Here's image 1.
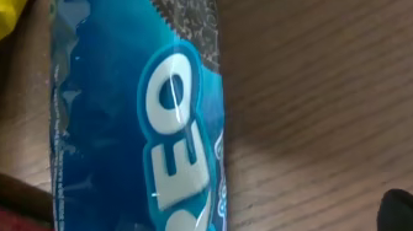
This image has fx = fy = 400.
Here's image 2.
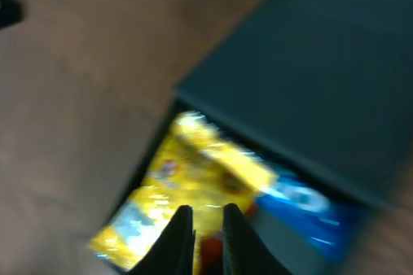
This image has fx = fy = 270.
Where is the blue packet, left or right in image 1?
Left
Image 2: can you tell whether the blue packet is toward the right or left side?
Right
